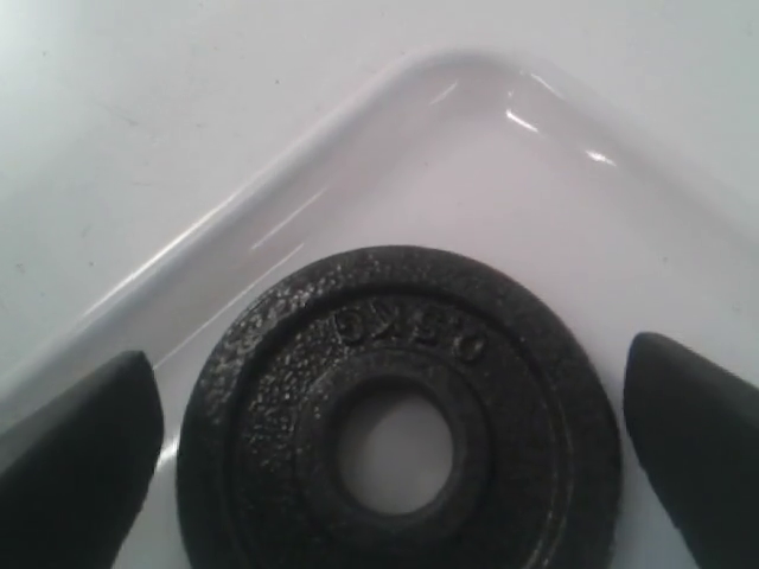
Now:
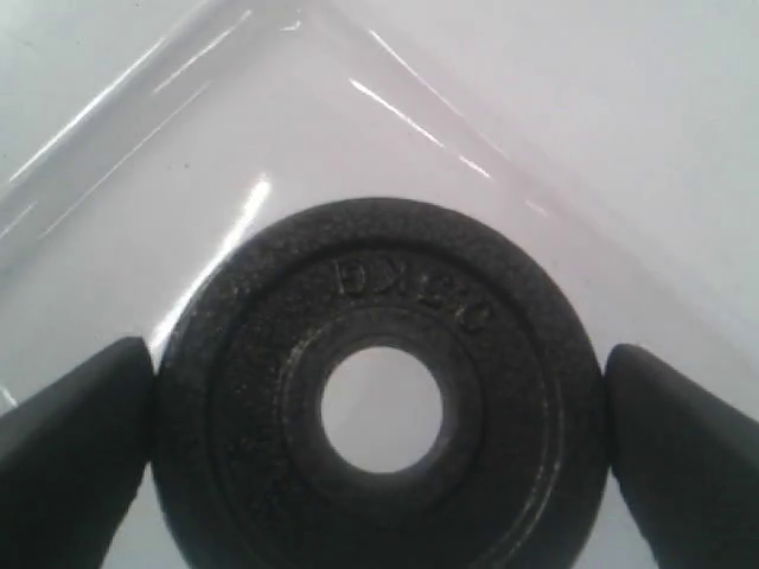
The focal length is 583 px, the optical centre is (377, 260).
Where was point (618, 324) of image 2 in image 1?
out of view
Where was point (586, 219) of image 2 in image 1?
out of view
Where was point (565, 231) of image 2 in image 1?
out of view
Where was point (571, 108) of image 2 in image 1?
out of view
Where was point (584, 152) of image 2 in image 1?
out of view
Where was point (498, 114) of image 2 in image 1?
out of view
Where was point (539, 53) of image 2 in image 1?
out of view
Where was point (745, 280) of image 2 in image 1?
out of view
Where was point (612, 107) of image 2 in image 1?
out of view
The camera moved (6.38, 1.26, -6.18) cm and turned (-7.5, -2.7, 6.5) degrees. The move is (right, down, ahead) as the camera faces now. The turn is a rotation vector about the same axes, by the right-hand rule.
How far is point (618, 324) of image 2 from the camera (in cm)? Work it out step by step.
In image 1: out of view, so can't triangulate
Depth ≈ 18.3 cm
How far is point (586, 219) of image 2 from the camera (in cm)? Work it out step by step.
In image 1: out of view, so can't triangulate
Depth ≈ 19.2 cm
